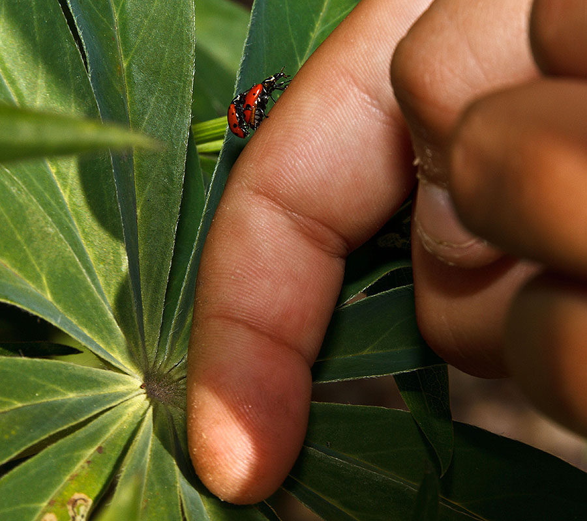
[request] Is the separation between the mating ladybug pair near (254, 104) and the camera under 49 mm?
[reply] No.
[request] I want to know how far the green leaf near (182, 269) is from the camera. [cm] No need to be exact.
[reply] 11
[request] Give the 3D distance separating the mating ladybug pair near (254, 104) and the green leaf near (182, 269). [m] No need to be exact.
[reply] 0.02
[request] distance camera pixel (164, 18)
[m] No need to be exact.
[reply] 0.11
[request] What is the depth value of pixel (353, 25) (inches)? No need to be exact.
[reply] 4
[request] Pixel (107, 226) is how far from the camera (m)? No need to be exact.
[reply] 0.10
